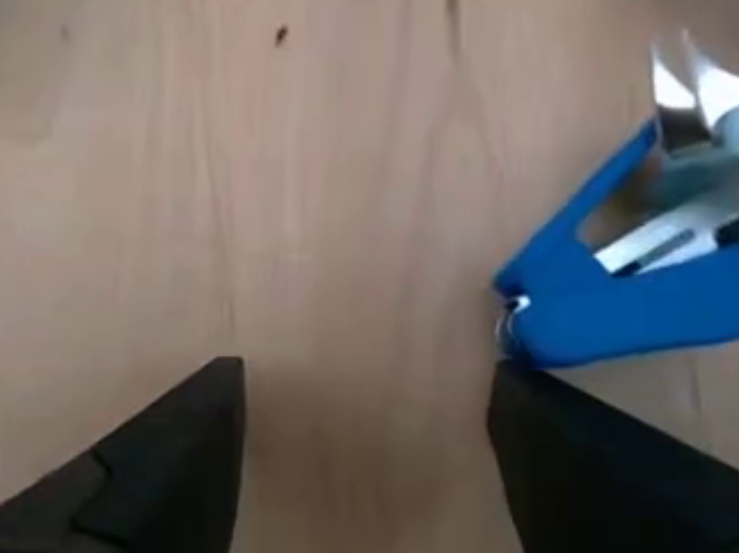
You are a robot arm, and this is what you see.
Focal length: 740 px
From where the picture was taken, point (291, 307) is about 0.107 metres away.
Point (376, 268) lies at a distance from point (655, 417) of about 0.045 metres.
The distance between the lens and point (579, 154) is 0.112 metres.
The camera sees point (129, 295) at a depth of 0.106 metres.
